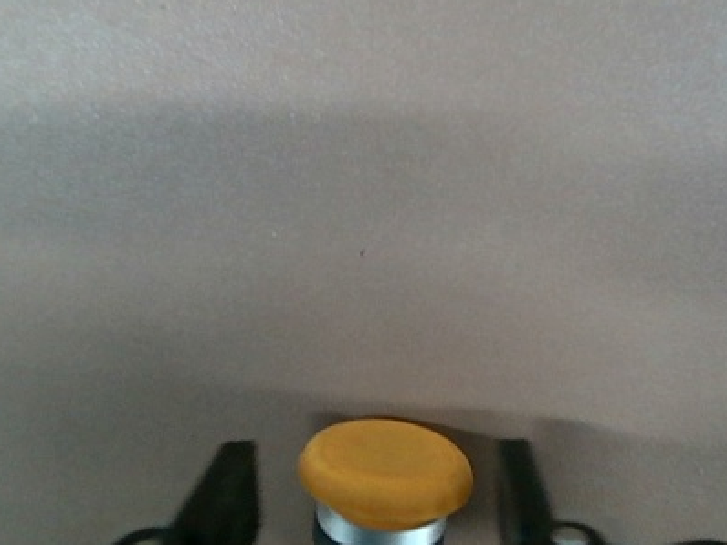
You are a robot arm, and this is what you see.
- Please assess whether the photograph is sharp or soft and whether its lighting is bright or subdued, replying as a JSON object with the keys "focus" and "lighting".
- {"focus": "soft", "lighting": "subdued"}
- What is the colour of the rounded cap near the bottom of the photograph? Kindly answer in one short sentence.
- The rounded cap is yellow-orange.
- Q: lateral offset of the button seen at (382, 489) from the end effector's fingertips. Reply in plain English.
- Estimate: 0.3 cm right.
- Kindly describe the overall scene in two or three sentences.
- A plain, greyish-brown surface with faint shadows fills most of the view. Near the bottom edge, an object with a smooth, rounded yellow-orange top and a silver band beneath it sits between two dark gripper fingers.
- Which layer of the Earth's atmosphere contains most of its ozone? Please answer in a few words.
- The stratosphere
